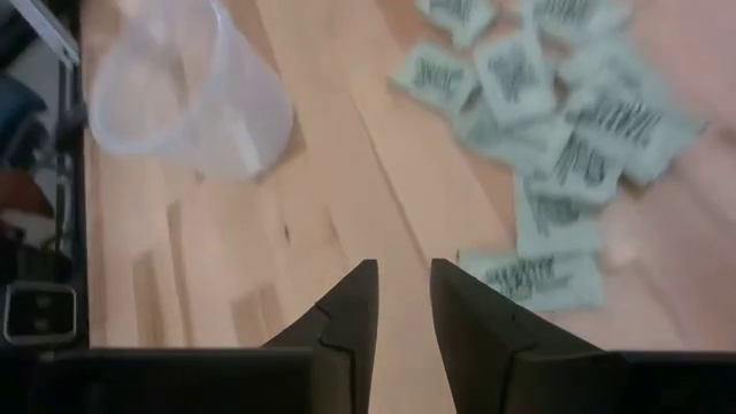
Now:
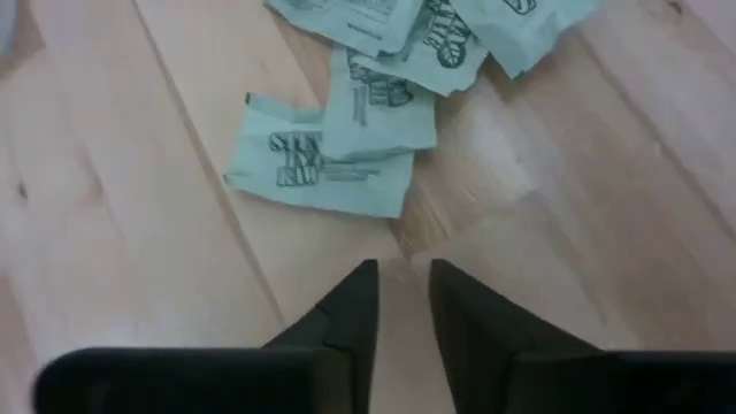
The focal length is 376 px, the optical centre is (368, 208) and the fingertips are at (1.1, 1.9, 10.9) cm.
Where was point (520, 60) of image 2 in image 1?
[645, 174]
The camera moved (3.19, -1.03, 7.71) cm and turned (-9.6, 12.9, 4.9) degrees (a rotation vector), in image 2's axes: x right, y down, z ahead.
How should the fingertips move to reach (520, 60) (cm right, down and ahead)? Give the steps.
In image 1: (645, 174)
Lens distortion: small
With the camera's turn undone = (645, 174) rotated by (9.6, -12.9, -4.9) degrees = (532, 99)
Disparity in y = 99 - 60 = 39 px
Pixels from centre = 99 - 208 = -109 px
Depth = (focal length * move down - pixels from centre * move ahead) / disparity = (376 * (-1.03) - (-109) * 7.71) / 39 = (-387.28 - (-840.39)) / 39 = 453.11 / 39 = 11.6 cm
Right of the camera = (x - centre x) * depth / focal length = (520 - 368) * 11.6 / 376 = 4.7 cm
Down from the camera = (y - centre y) * depth / focal length = (60 - 208) * 11.6 / 376 = -4.6 cm
Offset = (right, down, depth) - fingertips = (4.7, -4.6, 11.6) - (1.1, 1.9, 10.9) = (3.6, -6.5, 0.7) cm
If I closed now, would that point be between the fingertips? no
